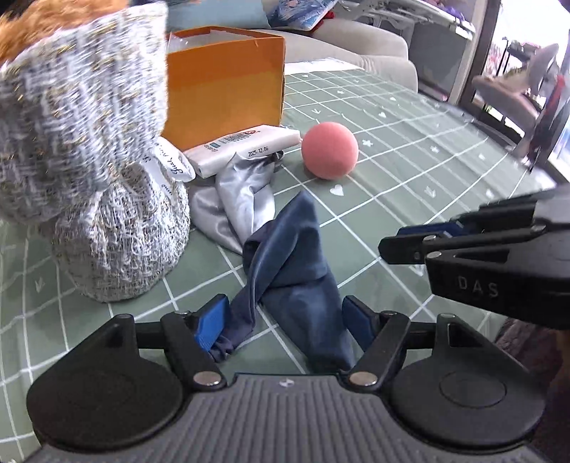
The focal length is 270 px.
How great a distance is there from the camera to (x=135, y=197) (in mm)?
130

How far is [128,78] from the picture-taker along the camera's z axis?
0.075m

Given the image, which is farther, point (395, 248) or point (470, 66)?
point (470, 66)

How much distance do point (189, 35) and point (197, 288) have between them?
15.41 inches

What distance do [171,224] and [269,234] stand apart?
66mm

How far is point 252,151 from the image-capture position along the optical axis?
0.218 meters

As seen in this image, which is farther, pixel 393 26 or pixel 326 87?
pixel 393 26

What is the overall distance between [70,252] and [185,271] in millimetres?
84

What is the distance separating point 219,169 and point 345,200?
0.369 feet

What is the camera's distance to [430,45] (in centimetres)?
149.7

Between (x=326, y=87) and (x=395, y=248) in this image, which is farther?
(x=326, y=87)

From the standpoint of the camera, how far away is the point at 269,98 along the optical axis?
26.3cm

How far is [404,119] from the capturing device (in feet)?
1.186

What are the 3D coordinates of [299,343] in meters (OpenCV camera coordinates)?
(0.008, 0.063, 0.149)

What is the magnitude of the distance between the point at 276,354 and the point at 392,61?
104.0 cm

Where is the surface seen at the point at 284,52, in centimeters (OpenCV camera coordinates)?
(-0.3, -19.4, 22.9)

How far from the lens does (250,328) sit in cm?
15.2

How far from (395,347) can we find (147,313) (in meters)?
0.152

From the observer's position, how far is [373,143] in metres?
0.301

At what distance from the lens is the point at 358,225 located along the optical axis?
214mm

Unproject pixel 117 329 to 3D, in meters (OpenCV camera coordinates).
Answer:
(-0.059, 0.032, 0.076)

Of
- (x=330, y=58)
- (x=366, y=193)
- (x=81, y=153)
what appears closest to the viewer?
(x=81, y=153)

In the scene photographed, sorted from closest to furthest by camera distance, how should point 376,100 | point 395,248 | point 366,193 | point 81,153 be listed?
1. point 81,153
2. point 395,248
3. point 366,193
4. point 376,100
